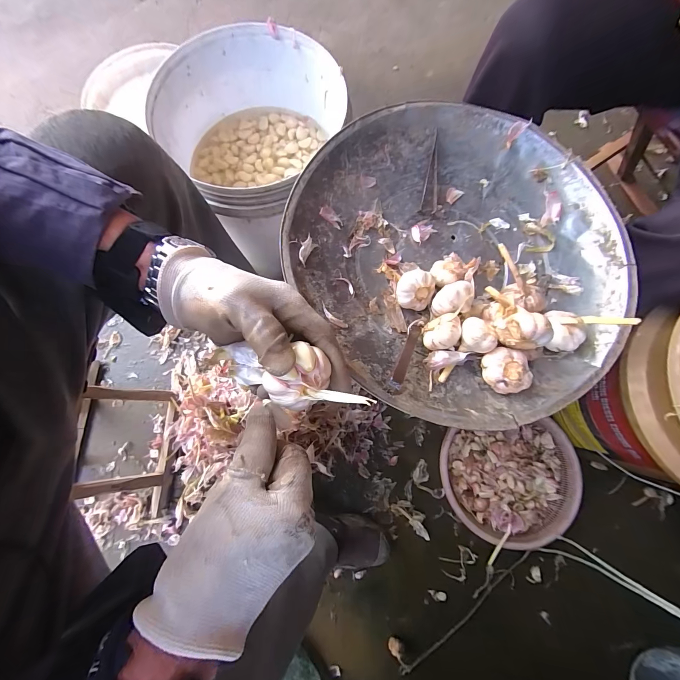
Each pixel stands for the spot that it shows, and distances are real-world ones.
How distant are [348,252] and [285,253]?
0.085 meters

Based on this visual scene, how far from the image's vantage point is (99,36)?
920 millimetres

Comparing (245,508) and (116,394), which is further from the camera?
(116,394)

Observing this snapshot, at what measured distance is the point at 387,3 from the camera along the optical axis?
98.3 cm

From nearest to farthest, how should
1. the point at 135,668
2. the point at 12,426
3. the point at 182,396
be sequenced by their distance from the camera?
1. the point at 135,668
2. the point at 12,426
3. the point at 182,396

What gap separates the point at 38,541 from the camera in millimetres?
282

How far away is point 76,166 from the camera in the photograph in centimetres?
24.1

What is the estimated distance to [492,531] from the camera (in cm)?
58.0

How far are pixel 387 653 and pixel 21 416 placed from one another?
744mm

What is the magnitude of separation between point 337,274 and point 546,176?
315mm

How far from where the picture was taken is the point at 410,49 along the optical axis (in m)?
0.910

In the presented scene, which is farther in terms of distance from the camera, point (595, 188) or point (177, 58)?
point (177, 58)

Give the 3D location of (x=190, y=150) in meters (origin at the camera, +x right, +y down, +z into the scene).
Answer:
(-0.280, -0.354, 0.570)

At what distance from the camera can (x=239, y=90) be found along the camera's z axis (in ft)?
1.867

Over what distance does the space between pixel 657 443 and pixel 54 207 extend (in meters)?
0.719

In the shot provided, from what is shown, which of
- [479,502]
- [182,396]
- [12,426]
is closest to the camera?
[12,426]

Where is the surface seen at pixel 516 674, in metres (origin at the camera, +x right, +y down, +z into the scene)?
(0.330, 0.626, 0.571)

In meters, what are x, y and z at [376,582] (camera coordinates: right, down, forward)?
(0.075, 0.503, 0.634)

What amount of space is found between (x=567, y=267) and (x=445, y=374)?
228 mm

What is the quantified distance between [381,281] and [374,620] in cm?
68.8

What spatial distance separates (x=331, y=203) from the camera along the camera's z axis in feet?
1.303

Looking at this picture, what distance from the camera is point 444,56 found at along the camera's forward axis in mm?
929

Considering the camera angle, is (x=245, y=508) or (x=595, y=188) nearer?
(x=245, y=508)
